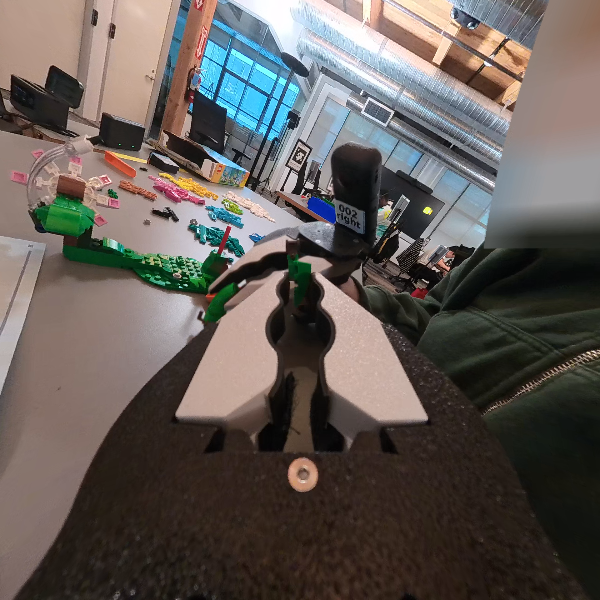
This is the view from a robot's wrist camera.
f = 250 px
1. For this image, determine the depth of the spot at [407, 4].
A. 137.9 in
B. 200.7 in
A.
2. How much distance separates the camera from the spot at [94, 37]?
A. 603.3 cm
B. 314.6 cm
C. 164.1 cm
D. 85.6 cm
B.
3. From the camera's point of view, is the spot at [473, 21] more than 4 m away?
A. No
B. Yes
A.
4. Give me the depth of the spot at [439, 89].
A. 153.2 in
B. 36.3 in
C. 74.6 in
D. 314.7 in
A.
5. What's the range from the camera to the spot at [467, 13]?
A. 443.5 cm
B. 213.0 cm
B.
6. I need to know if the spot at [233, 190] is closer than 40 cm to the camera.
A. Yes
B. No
B.
